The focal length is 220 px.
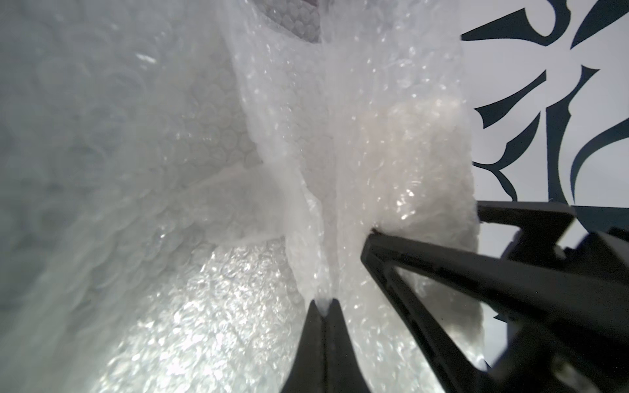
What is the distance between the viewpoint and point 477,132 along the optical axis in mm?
466

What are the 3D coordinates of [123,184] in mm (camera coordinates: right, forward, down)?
(-82, 91, -2)

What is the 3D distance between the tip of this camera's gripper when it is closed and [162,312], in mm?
74

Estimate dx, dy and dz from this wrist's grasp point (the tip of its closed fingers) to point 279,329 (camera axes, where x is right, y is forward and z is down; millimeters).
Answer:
(-27, 49, 36)

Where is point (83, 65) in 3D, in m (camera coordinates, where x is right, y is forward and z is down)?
(-0.089, 0.082, -0.043)

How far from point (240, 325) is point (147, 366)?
0.140 feet

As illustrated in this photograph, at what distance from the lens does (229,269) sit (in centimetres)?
12.3

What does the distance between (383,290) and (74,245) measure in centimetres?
12.8

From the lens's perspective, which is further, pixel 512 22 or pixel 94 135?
pixel 512 22

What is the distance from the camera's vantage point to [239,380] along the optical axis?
0.127m

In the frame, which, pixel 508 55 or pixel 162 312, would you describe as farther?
pixel 508 55

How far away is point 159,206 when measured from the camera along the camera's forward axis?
101 mm

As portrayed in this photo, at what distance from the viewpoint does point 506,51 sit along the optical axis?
40.9 cm

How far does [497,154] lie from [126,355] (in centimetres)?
58.7

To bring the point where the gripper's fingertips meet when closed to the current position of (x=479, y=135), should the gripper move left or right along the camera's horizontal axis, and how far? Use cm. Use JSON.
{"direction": "right", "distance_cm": 33.5}

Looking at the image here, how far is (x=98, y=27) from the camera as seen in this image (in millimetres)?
84

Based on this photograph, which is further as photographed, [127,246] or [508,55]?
[508,55]

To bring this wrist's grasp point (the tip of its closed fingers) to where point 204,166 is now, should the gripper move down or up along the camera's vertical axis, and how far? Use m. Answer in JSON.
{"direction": "up", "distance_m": 0.061}

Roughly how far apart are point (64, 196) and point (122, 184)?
1.6 centimetres

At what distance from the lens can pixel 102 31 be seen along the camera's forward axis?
0.085 meters

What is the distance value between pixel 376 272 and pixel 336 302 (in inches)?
1.14

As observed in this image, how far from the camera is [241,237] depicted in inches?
4.95

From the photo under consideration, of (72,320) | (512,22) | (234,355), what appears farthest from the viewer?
(512,22)

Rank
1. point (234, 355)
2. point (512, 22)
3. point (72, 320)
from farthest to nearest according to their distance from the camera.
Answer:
point (512, 22) > point (234, 355) > point (72, 320)

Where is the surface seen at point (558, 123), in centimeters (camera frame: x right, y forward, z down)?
(41.8, 38.5, -10.8)

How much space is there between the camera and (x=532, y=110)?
0.404 meters
